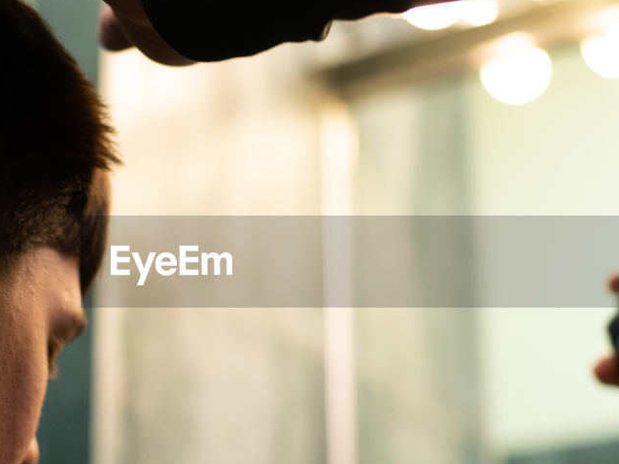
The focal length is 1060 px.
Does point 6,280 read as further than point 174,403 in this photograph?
No

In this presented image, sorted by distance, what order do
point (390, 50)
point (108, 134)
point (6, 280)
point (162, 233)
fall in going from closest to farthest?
point (6, 280) < point (108, 134) < point (162, 233) < point (390, 50)

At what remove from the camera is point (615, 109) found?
2.28m

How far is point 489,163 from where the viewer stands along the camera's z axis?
2.42m

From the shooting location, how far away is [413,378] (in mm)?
2443

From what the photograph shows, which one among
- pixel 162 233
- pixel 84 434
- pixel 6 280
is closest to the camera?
pixel 6 280

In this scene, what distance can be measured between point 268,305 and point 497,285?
51cm

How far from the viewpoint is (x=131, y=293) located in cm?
200

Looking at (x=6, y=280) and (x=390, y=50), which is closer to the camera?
(x=6, y=280)

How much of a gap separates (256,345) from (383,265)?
0.41 meters

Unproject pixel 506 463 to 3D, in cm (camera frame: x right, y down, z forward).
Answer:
(43, 50, 230)

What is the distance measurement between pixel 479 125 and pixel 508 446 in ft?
2.38

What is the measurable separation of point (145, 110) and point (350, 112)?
28.9 inches

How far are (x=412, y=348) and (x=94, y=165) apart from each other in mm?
1742

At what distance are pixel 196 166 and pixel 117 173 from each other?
254 mm

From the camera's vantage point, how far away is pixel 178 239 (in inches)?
85.6

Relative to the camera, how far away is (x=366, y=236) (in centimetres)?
257

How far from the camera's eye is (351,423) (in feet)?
8.11

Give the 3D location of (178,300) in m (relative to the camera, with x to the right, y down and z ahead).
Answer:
(-0.27, 0.14, 2.12)

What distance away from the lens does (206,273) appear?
2206 mm

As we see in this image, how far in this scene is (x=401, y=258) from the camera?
2.51 metres

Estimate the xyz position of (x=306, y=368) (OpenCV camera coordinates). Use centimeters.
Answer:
(-1, 32, 244)
